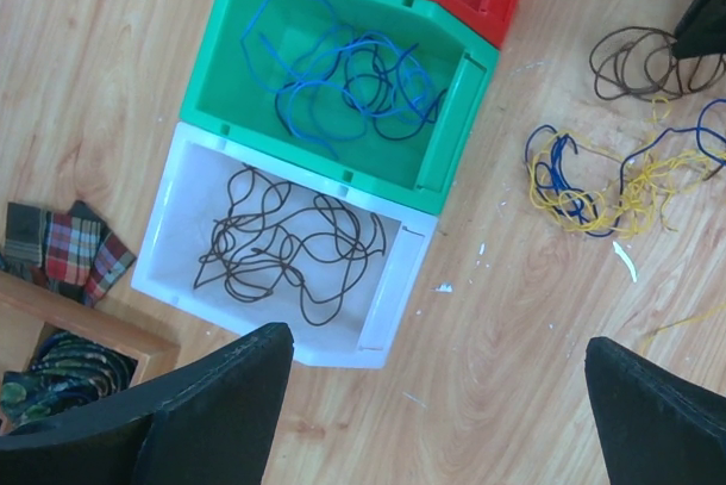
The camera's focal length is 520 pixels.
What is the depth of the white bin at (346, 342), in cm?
35.5
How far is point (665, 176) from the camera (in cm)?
37.1
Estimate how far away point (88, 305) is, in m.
0.444
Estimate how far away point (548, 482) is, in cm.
40.5
